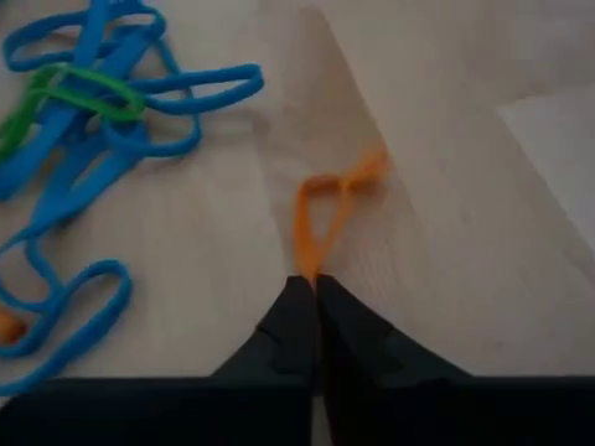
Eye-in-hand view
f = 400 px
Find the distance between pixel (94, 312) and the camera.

The camera is separated from pixel (94, 312) by 4.5 inches.

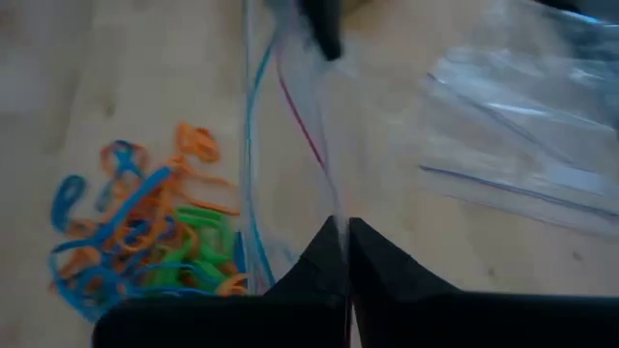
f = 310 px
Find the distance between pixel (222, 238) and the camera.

The camera is separated from pixel (222, 238) by 9.7 inches.

